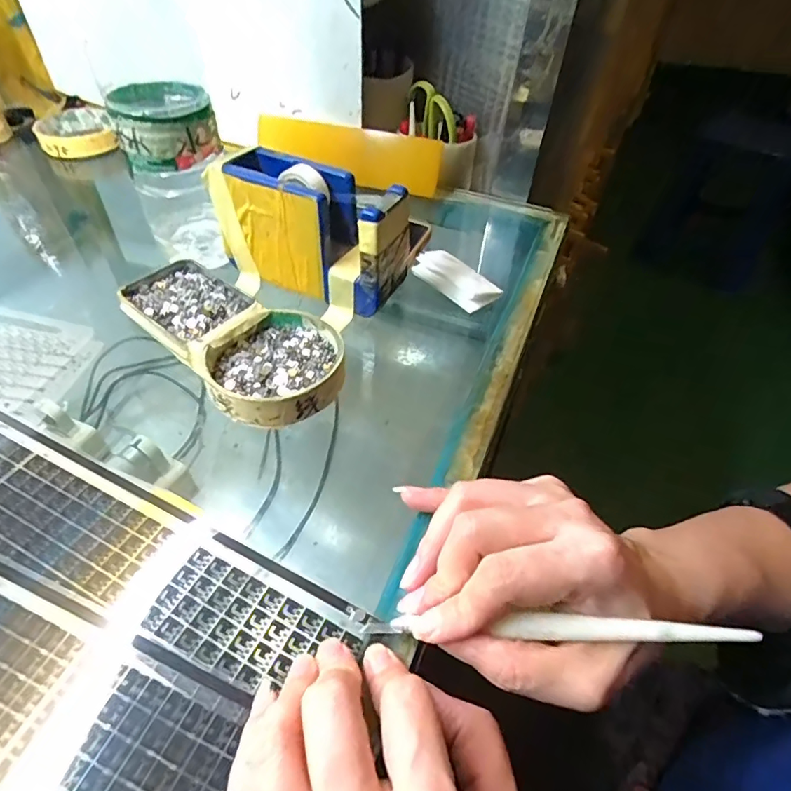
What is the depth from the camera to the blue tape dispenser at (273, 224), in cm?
34.9
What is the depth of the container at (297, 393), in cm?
30.1
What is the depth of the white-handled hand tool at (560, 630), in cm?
19.8
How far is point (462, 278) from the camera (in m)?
0.375
